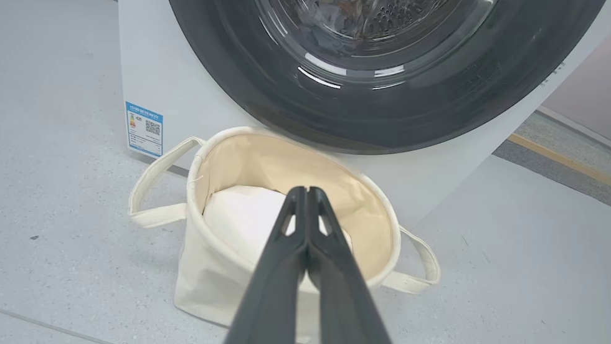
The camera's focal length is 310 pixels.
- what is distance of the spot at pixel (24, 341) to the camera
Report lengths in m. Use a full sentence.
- Measured from the camera, the spot at pixel (24, 341) is 0.374 m away.
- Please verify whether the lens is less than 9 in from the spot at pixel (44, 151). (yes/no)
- No.
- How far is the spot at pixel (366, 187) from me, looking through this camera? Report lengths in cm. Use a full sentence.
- From where the picture was taken, the spot at pixel (366, 187) is about 49.1 cm away.
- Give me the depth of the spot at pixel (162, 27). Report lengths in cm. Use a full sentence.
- The spot at pixel (162, 27) sits 40.5 cm from the camera.
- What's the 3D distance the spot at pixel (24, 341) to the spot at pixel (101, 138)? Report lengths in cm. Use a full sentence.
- The straight-line distance between the spot at pixel (24, 341) and the spot at pixel (101, 138) is 36.8 cm.
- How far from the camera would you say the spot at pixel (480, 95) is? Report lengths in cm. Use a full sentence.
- From where the picture was taken, the spot at pixel (480, 95) is about 36.6 cm away.
